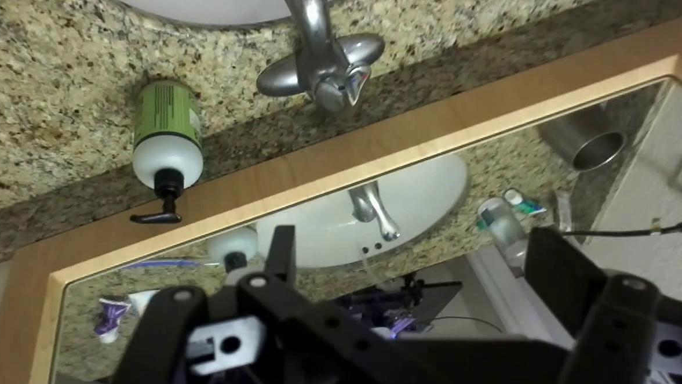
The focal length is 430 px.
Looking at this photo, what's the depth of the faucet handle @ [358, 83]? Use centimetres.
46.6 centimetres

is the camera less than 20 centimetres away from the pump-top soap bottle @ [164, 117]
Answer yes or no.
no

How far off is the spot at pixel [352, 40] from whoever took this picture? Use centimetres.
48.4 centimetres

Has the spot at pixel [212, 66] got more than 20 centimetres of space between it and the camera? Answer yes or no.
yes

